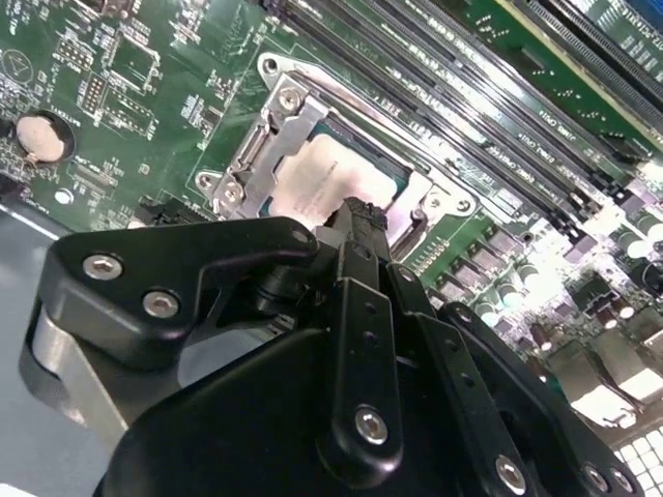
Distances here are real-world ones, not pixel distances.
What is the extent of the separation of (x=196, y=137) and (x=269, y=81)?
39 mm

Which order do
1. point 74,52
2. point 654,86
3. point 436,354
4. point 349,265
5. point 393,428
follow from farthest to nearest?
point 74,52
point 654,86
point 349,265
point 436,354
point 393,428

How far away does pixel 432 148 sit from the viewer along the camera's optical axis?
0.159 meters

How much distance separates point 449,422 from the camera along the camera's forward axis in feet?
0.245

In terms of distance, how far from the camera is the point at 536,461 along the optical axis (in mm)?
87

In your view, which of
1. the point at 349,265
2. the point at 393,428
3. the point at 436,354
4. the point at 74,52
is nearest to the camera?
the point at 393,428

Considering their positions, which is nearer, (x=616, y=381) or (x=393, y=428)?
(x=393, y=428)

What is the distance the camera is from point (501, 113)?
0.150 meters

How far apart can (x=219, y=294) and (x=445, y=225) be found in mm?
112

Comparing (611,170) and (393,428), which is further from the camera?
(611,170)

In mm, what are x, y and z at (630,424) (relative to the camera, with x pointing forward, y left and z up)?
(178, -132, -78)

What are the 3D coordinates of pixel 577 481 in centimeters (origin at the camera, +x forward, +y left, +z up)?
(7.6, -4.6, -4.4)

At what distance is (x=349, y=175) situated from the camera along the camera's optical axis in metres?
0.161

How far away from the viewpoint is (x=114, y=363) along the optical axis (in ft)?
0.220

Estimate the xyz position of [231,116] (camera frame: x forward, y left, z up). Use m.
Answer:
(0.162, 0.039, 0.052)

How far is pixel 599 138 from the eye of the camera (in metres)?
0.146

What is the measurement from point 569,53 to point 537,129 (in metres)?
0.027

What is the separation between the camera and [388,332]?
8.7 cm

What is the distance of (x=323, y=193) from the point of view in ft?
0.544

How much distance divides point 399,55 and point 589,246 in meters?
0.101

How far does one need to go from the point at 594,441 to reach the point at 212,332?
0.087 meters

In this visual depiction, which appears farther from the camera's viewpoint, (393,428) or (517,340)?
(517,340)

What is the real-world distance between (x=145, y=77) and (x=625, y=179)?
0.184 meters
